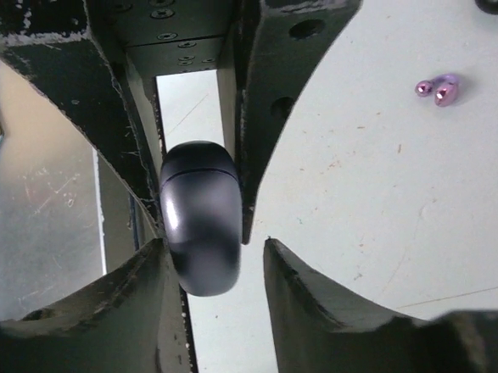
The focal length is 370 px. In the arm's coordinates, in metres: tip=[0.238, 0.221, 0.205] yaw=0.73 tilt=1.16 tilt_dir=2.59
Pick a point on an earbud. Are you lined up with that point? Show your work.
Earbud: at (444, 84)
Spot straight below the gripper: (342, 260)
Gap right in the image ≈ 0.088 m
Gap up in the image ≈ 0.130 m
Image right, in the arm's axes = (cos(yaw), sin(yaw)) = (cos(0.73), sin(0.73)) = (0.745, 0.667)
Image up, in the arm's axes = (-sin(yaw), cos(yaw)) = (-0.667, 0.745)
Move = gap right × image right + gap up × image up = 0.088 × (0.745, 0.667) + 0.130 × (-0.667, 0.745) = (-0.021, 0.156) m
Target = tip + move = (0.238, 0.221) + (-0.021, 0.156) = (0.217, 0.377) m
Distance to move = √((-0.021)² + 0.156²) = 0.157 m
Lined up (within 0.02 m)? 0.157 ≥ 0.02, so no
